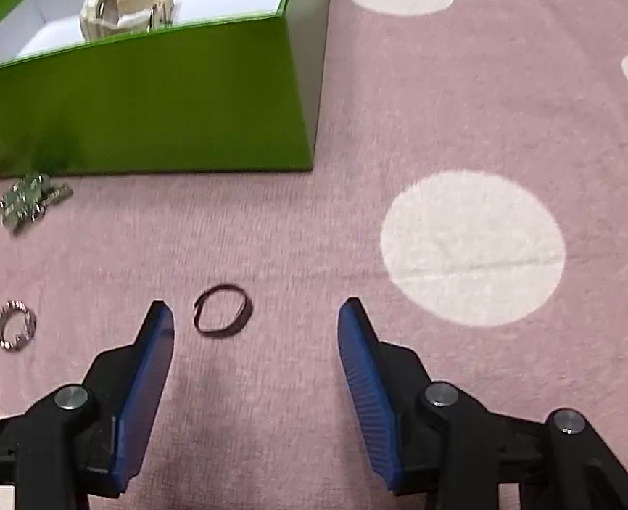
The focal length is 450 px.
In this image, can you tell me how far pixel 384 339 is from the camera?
146 millimetres

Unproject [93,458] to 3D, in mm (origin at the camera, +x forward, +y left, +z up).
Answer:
(65, 36, -37)

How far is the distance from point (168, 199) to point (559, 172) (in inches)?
6.86

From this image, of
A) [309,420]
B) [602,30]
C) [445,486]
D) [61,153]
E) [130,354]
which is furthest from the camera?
[602,30]

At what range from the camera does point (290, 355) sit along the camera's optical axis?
0.15m

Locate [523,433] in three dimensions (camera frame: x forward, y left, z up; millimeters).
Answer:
(78, -42, -37)

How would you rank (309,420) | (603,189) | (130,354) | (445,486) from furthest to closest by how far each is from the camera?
1. (603,189)
2. (309,420)
3. (130,354)
4. (445,486)

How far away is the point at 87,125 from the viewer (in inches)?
6.71

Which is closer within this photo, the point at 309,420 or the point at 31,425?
the point at 31,425

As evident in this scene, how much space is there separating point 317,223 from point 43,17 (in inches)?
14.02

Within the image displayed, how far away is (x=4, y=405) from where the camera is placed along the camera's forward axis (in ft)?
0.46

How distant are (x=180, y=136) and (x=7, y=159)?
0.11 meters

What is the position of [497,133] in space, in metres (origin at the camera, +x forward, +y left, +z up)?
(0.189, -0.086, 0.053)

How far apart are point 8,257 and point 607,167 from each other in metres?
0.29

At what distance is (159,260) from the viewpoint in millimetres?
172

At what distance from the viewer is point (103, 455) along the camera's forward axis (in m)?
0.07

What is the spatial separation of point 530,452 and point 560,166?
0.14 meters

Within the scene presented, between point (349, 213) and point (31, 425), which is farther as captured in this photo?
point (349, 213)

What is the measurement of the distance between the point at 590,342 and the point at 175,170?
0.19 metres

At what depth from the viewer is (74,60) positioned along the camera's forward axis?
14.0 cm

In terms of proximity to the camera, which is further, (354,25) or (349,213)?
(354,25)

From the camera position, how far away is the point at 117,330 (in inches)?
6.17

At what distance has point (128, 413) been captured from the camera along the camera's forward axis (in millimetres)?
77
